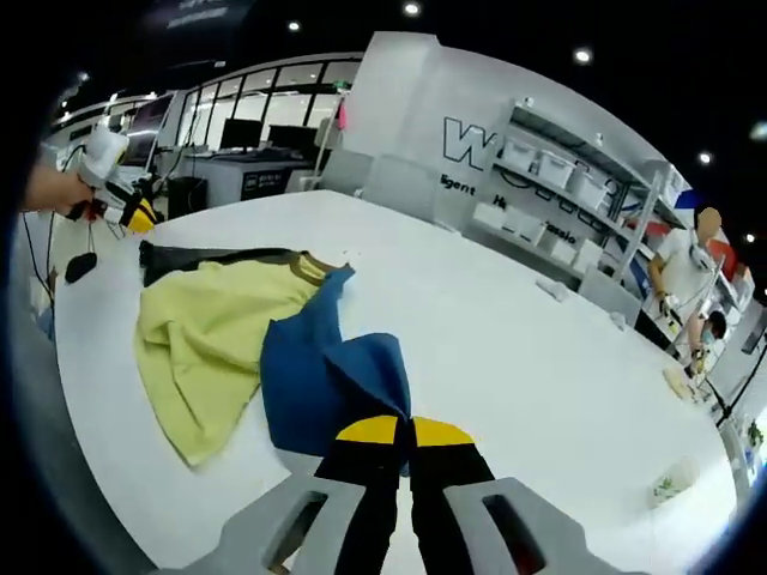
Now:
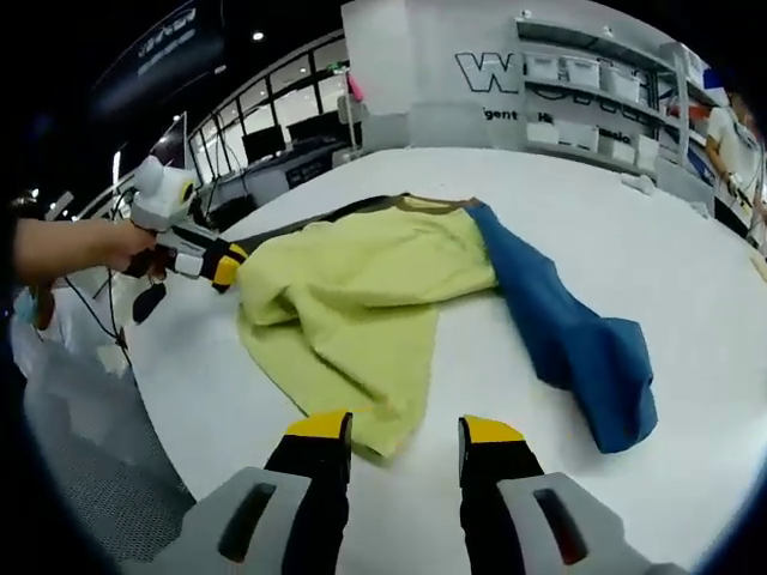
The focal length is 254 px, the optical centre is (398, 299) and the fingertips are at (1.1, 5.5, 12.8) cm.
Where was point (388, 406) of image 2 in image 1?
[204, 434]
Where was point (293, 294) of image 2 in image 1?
[171, 329]
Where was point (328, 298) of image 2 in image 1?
[192, 342]
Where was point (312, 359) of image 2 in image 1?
[172, 382]
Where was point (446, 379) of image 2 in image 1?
[245, 430]
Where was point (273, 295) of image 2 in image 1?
[159, 324]
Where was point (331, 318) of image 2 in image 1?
[190, 356]
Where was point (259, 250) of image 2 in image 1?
[162, 281]
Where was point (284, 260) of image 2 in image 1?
[175, 297]
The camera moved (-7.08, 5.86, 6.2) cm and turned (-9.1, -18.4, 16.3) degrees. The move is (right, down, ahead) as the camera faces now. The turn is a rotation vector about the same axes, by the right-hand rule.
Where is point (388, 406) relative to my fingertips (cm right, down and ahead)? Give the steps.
Match in image 1: (204, 434)
Lens distortion: too large to triangulate
Depth: about 15.0 cm
Right of the camera: about -0.6 cm
Down from the camera: about 6.7 cm
Offset = (right, down, depth) - fingertips = (-0.6, 6.7, 15.0) - (1.1, 5.5, 12.8) = (-1.7, 1.2, 2.2) cm
Is that point where the fingertips would close? no
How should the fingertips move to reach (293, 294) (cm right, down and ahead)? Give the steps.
Match in image 1: (171, 329)
Lens distortion: too large to triangulate
Depth: about 19.7 cm
Right of the camera: about -8.7 cm
Down from the camera: about -0.5 cm
Offset = (right, down, depth) - fingertips = (-8.7, -0.5, 19.7) - (1.1, 5.5, 12.8) = (-9.8, -6.0, 6.9) cm
Is that point where the fingertips would close? no
